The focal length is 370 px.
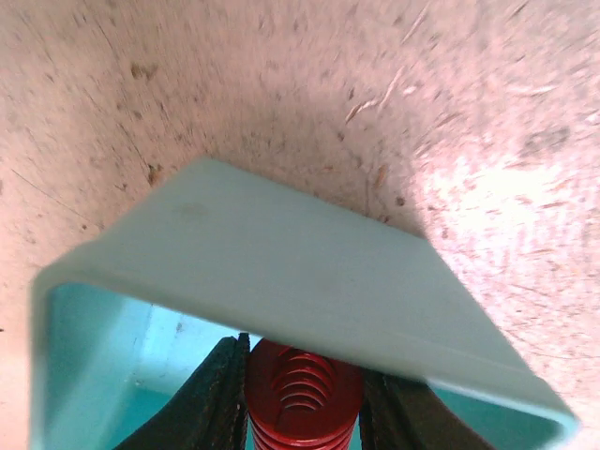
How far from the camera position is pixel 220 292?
0.201 ft

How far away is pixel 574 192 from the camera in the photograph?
0.126 meters

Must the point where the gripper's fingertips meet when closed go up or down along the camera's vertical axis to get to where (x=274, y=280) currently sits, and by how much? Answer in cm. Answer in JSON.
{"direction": "up", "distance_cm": 2.4}

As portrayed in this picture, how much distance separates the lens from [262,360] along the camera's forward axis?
8.8 centimetres

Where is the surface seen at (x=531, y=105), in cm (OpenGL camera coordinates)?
(6.9, 3.8, -11.1)

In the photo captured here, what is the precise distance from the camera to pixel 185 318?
0.503 ft

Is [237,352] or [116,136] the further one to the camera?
[116,136]

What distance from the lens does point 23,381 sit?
0.181 m

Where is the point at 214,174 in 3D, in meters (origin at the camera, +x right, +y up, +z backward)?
(-0.027, 0.016, -0.108)

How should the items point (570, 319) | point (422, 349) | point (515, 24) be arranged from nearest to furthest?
point (422, 349), point (515, 24), point (570, 319)

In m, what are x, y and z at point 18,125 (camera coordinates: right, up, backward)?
(-0.091, 0.033, -0.114)

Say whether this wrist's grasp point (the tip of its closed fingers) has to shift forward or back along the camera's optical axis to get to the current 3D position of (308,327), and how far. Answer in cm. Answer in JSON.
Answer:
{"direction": "back", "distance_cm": 3.2}

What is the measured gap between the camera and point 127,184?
0.408ft

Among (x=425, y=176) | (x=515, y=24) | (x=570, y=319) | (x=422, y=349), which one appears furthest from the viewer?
(x=570, y=319)

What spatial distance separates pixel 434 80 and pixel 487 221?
0.056 meters

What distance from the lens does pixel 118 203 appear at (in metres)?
0.128

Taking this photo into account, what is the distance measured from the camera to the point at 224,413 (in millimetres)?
72

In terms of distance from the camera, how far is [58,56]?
10.4 centimetres

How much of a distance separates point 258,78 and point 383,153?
0.149 ft

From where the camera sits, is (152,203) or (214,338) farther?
(214,338)

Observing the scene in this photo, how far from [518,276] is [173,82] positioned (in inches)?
5.67

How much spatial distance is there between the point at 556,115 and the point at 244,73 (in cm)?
9.7

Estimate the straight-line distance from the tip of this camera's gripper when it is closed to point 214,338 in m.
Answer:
0.077

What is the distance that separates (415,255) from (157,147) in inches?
3.56

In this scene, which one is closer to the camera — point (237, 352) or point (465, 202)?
point (237, 352)

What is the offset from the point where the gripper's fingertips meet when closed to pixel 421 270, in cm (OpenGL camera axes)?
(3.4, 2.1, -1.4)

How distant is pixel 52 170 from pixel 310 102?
8.9 centimetres
